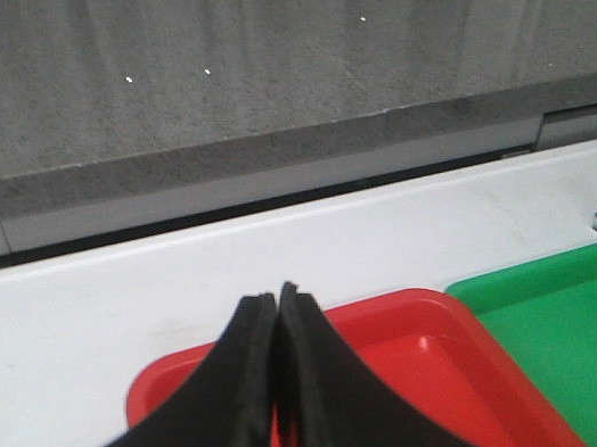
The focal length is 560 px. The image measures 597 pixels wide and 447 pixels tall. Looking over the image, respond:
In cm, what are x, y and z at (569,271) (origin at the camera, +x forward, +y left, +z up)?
(49.4, -23.1, -4.0)

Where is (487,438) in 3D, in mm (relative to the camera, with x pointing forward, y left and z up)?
(389, -126, -144)

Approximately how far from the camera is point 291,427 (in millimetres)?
93

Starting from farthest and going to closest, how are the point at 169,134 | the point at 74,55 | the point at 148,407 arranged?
the point at 74,55, the point at 169,134, the point at 148,407

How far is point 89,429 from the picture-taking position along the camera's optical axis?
0.393 metres

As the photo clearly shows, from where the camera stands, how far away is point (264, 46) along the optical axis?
2.258 ft

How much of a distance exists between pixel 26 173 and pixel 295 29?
16.11 inches

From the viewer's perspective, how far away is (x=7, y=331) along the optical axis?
46.0 cm

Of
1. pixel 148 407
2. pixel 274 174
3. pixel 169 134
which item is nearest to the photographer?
pixel 148 407

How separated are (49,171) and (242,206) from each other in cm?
19.5

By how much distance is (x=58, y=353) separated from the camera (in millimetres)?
443

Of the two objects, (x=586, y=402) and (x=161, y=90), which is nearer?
(x=586, y=402)

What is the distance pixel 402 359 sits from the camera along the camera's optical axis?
442mm

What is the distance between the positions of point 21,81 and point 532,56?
57.8 centimetres

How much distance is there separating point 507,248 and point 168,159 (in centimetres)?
32.9

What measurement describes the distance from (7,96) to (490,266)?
1.702ft

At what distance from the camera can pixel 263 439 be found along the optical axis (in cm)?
8.2

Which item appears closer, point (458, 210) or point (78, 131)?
point (78, 131)

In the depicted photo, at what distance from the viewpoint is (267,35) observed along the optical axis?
715 mm

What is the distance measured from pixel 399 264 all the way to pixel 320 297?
0.085m

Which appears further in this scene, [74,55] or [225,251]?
[74,55]

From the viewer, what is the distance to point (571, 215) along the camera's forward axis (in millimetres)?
576

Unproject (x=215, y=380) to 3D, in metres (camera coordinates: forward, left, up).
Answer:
(0.084, 0.012, -0.023)
